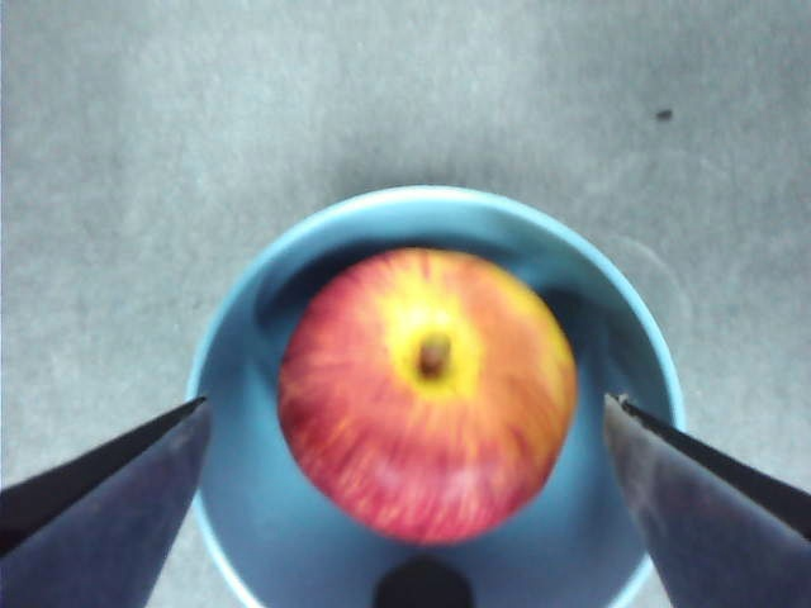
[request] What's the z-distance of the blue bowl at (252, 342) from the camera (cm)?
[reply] approx. 15.9 cm
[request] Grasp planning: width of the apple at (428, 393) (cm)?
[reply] approx. 7.0 cm
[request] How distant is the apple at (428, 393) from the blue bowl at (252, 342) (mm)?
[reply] approx. 57 mm
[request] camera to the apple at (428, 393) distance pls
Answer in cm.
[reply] approx. 13.1 cm
